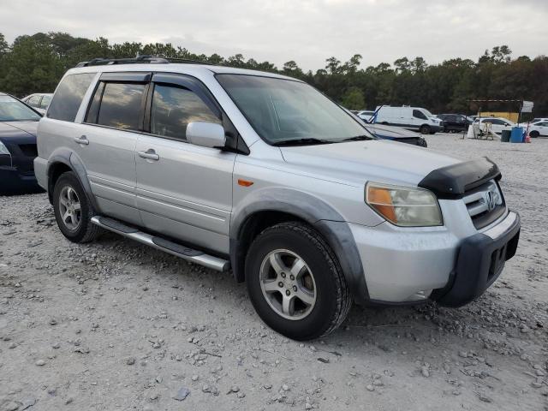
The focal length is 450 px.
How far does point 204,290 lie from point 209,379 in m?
1.24

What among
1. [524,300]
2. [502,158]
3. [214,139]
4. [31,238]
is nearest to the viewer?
[214,139]

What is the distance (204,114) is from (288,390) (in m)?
2.04

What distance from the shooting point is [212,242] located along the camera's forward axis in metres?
3.40

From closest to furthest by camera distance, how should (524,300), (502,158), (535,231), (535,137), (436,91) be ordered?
(524,300)
(535,231)
(502,158)
(535,137)
(436,91)

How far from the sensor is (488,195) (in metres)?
3.07

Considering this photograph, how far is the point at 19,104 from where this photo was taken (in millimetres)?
8422

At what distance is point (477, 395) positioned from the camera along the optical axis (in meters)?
2.55

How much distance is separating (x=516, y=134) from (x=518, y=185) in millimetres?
18686

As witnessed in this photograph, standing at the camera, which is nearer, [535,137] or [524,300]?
[524,300]

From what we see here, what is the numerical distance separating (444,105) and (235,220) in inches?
3099

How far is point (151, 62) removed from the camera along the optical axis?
416 centimetres

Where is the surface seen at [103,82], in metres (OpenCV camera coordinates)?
(-1.67, -1.20, 4.41)

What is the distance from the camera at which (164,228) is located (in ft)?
12.4

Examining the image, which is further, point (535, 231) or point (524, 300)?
point (535, 231)

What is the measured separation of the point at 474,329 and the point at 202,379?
1995 mm

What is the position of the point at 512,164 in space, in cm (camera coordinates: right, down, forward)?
(737, -126, 1397)

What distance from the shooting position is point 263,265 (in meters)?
3.05

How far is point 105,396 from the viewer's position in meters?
2.45

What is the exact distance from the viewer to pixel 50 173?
16.1 ft

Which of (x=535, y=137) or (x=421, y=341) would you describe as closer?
(x=421, y=341)

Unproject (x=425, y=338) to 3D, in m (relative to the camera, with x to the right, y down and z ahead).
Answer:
(1.06, 0.93, 3.16)

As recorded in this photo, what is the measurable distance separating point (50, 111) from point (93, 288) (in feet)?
7.59
